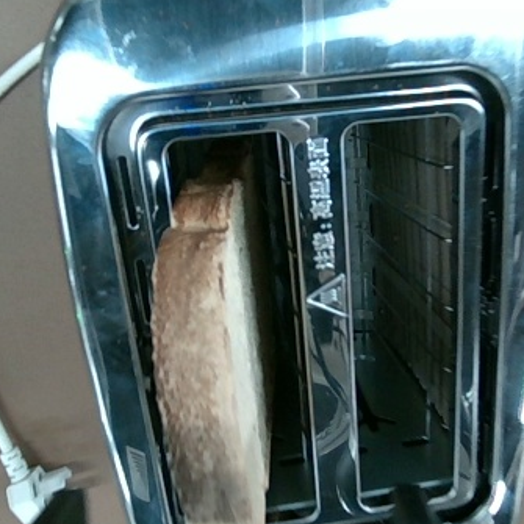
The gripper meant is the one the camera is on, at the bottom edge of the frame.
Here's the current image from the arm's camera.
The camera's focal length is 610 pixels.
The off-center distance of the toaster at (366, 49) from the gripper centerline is 3 centimeters to the right.
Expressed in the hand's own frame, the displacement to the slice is 1 centimeter to the left, 5 centimeters up and 2 centimeters back.
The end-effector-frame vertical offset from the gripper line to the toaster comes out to 12 centimeters up.
